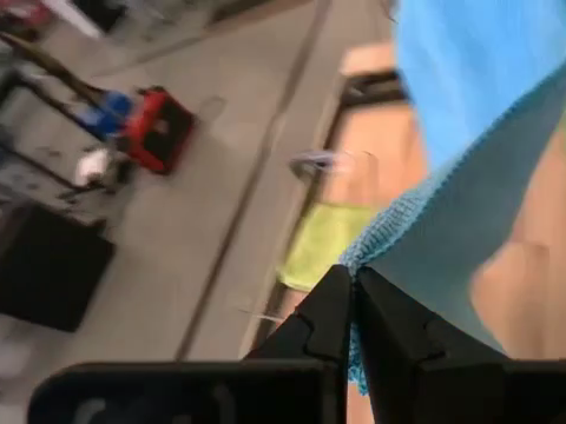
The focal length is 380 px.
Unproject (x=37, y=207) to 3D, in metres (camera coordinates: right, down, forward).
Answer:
(-1.362, -0.023, 2.238)

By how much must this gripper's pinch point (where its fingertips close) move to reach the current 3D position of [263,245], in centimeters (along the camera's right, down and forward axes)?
(-11.2, 14.6, 179.6)

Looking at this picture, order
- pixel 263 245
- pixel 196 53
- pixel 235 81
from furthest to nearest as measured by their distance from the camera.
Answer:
pixel 196 53
pixel 235 81
pixel 263 245

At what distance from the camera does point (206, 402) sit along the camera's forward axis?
0.036 meters

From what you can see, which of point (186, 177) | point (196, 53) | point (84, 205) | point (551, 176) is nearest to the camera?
point (551, 176)

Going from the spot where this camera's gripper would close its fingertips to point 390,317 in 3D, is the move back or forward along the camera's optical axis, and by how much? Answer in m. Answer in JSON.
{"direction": "back", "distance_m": 0.037}

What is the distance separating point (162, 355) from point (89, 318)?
765 millimetres

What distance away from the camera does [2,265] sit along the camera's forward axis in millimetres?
2104

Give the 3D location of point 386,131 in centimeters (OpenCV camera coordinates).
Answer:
(18.8, -14.7, 68.2)

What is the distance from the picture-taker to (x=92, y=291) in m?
2.471

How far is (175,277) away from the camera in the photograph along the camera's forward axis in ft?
7.075

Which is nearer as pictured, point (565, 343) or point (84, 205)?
point (565, 343)

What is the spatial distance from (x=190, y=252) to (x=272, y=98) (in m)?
1.140

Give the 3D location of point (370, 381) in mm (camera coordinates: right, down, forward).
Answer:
(20, 37, 83)

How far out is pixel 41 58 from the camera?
2.795 m

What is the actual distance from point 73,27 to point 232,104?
4279 millimetres

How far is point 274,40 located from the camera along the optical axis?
295.6 cm

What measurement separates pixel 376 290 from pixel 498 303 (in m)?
0.431

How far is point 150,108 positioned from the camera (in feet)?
8.476

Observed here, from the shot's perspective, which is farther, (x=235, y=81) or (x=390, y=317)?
(x=235, y=81)

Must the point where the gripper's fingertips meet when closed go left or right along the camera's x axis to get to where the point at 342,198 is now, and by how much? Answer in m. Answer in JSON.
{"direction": "right", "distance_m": 0.084}

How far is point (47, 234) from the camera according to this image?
227.7 cm

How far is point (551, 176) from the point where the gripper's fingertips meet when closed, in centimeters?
49.9

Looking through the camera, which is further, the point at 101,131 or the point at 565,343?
the point at 101,131

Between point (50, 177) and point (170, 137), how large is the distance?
115.6 cm

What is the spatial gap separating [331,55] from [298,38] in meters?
0.478

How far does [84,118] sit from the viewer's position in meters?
3.310
